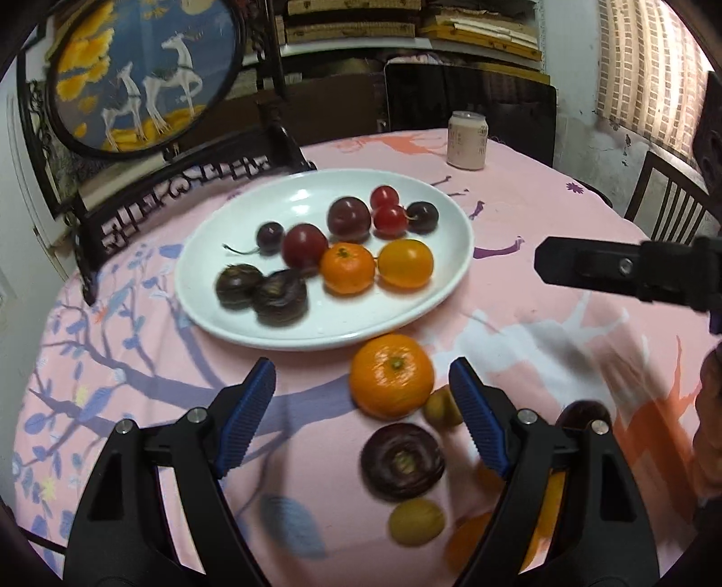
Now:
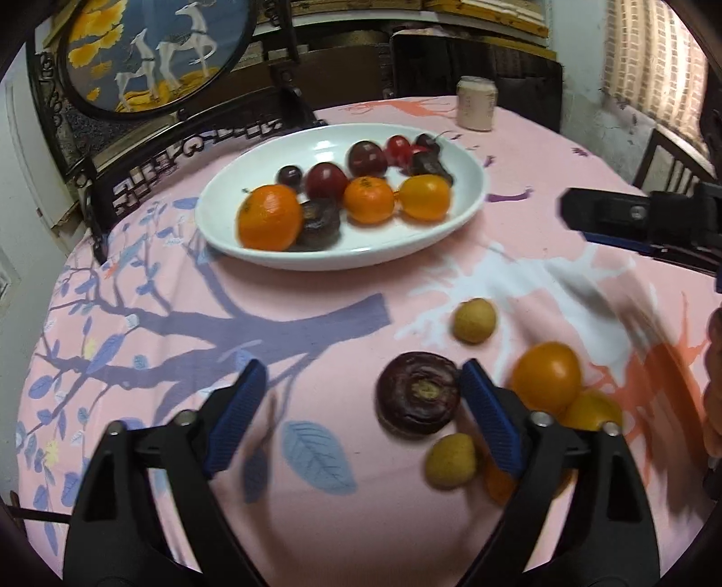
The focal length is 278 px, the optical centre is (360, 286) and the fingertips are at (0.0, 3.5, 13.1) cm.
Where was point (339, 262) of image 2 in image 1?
[313, 344]
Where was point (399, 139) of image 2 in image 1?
[386, 189]
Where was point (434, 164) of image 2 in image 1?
[419, 220]
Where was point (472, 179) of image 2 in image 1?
[458, 235]
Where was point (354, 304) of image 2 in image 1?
[331, 382]
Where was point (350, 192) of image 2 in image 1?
[327, 261]
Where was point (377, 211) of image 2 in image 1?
[355, 282]
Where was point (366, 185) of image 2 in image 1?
[343, 255]
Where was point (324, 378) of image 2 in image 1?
[300, 455]
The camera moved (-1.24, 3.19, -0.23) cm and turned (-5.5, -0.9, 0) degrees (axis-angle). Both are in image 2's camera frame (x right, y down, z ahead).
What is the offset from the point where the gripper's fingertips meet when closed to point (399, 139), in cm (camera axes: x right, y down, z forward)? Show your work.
In image 1: (386, 189)
Lens distortion: too large to triangulate
Depth ≈ 25.8 cm
Right of the camera ≈ 4.0 cm
Down from the camera ≈ -15.3 cm
From the fingertips = (right, down, depth) - fingertips = (4.0, -15.3, 25.8) - (0.0, 3.5, 13.1) = (4.0, -18.8, 12.7) cm
Between the fingers? no
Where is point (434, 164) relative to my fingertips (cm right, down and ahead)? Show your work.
In image 1: (419, 220)
Lens distortion: too large to triangulate
Depth ≈ 20.7 cm
Right of the camera ≈ 6.1 cm
Down from the camera ≈ -10.0 cm
From the fingertips = (right, down, depth) - fingertips = (6.1, -10.0, 20.7) - (0.0, 3.5, 13.1) = (6.1, -13.5, 7.6) cm
Between the fingers? no
